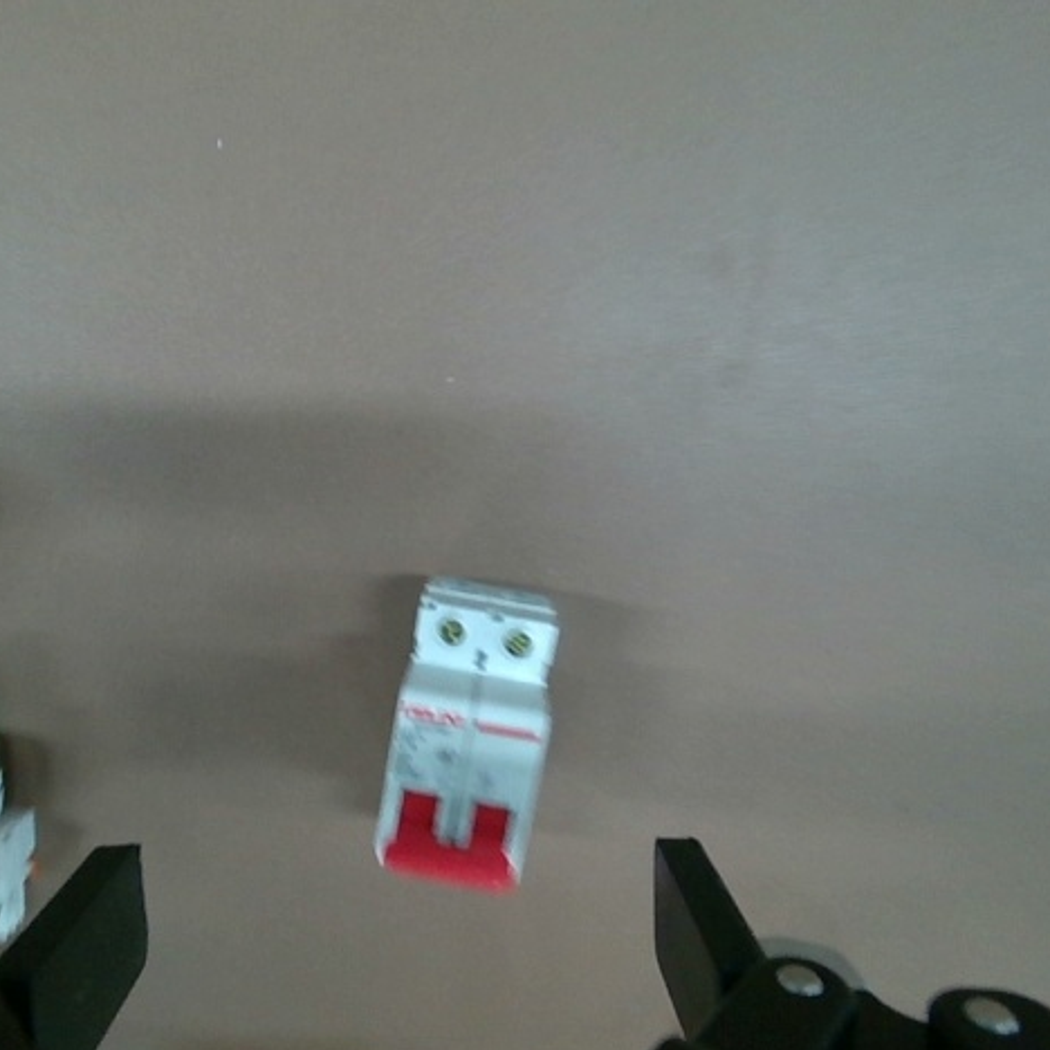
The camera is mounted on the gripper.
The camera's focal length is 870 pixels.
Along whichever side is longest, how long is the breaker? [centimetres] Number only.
8.5
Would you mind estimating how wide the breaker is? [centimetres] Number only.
3.8
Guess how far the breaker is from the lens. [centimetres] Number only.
21.2
